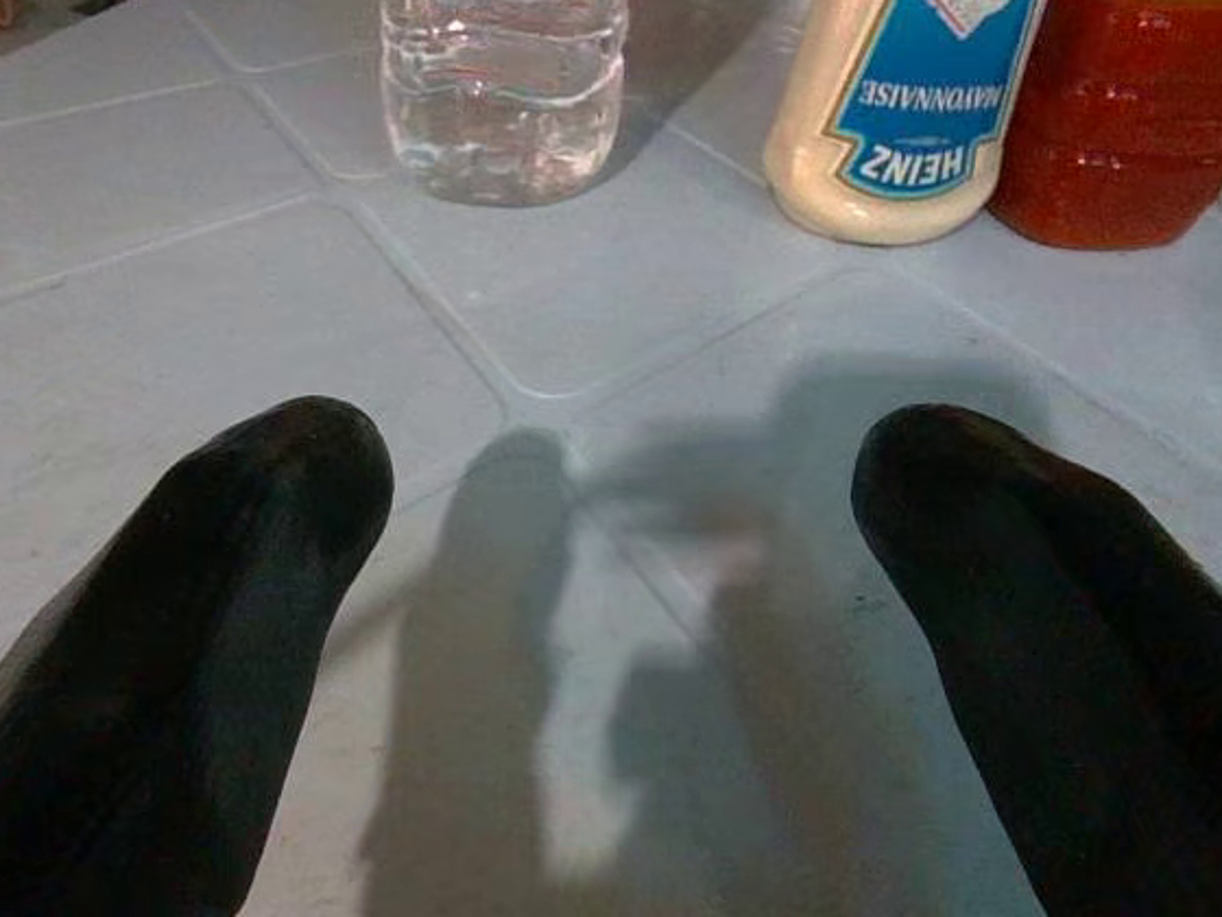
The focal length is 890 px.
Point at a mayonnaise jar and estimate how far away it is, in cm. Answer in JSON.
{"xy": [930, 55], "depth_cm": 19.3}
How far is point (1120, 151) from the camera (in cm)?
21.1
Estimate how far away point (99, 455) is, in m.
0.155
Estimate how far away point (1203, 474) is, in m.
0.164
